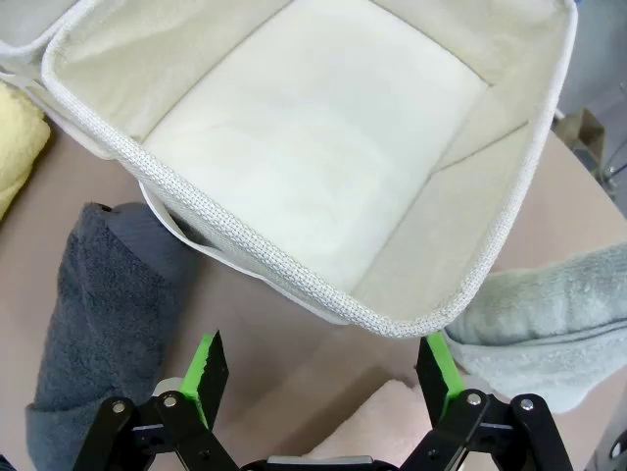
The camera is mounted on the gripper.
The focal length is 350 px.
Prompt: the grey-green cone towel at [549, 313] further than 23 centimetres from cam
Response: no

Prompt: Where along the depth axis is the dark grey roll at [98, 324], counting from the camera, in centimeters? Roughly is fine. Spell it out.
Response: sixteen centimetres

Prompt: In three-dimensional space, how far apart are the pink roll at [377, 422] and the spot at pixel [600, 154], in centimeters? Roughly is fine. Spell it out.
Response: one hundred sixty-two centimetres

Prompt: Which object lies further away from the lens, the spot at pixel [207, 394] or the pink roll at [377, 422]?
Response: the pink roll at [377, 422]

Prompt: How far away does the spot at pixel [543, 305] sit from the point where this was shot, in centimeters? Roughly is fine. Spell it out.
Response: fifteen centimetres

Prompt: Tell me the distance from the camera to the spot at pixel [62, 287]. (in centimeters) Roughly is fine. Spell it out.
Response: seventeen centimetres

